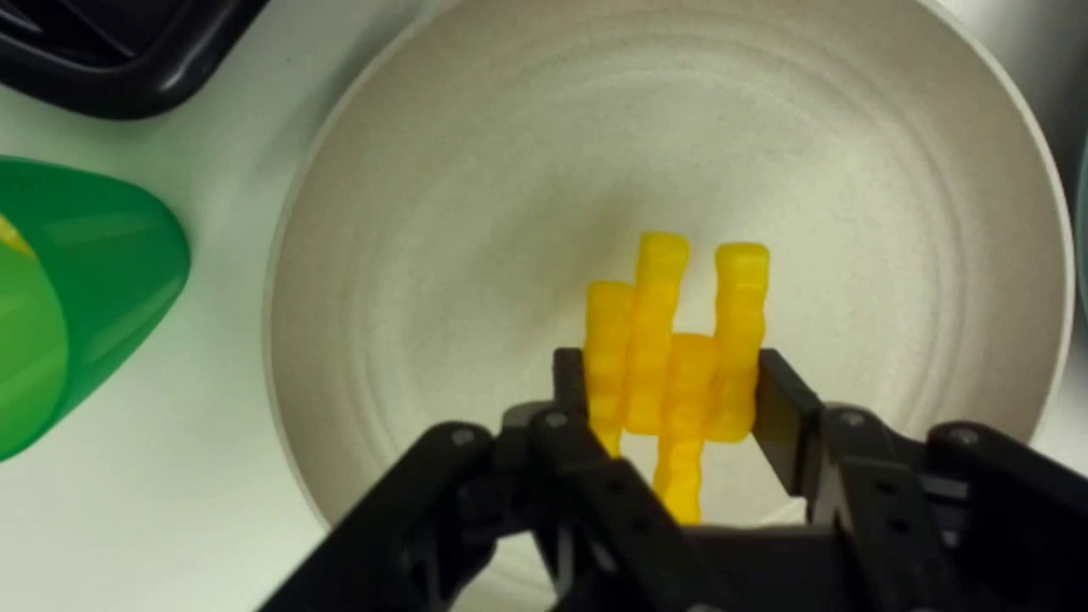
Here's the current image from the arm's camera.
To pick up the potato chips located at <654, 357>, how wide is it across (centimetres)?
Somewhere near 1.1 cm.

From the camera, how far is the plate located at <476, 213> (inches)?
It's roughly 8.2 in from the lens.

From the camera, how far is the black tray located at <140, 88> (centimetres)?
The depth is 17.6 cm.

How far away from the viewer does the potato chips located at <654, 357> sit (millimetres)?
Approximately 159 mm.

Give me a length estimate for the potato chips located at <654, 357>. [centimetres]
My estimate is 5.2 cm.

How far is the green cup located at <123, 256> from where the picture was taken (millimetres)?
Its depth is about 166 mm.

